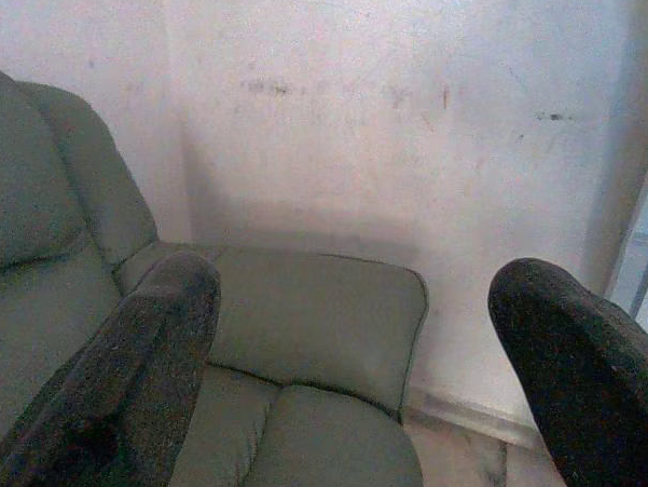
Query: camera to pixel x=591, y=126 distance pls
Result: 84.9 centimetres
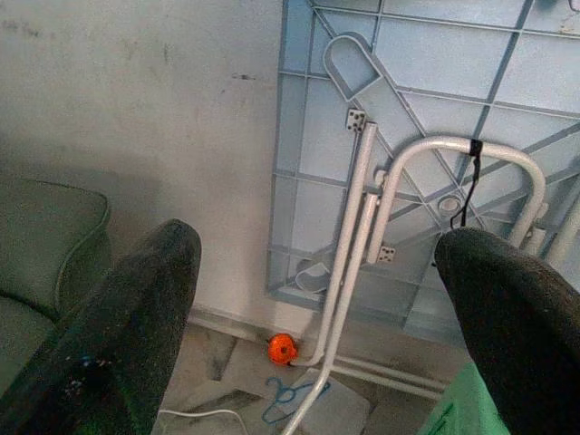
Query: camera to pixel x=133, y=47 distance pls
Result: 95.6 centimetres
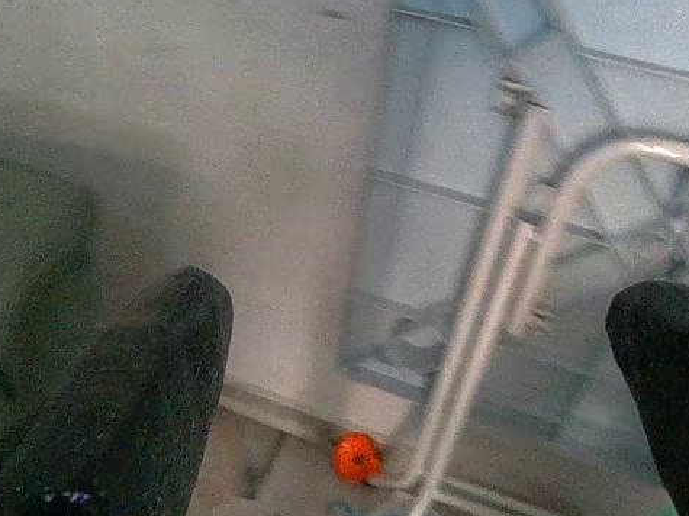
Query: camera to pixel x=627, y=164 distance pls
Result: 68.3 centimetres
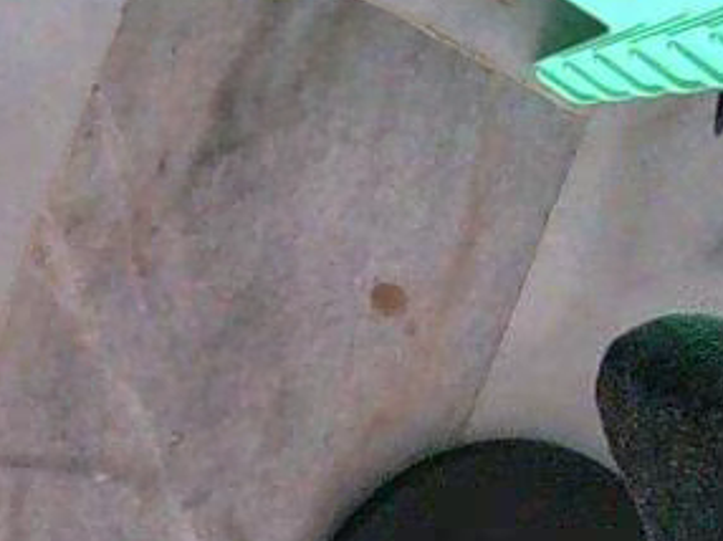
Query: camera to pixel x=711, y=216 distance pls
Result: 76.8 centimetres
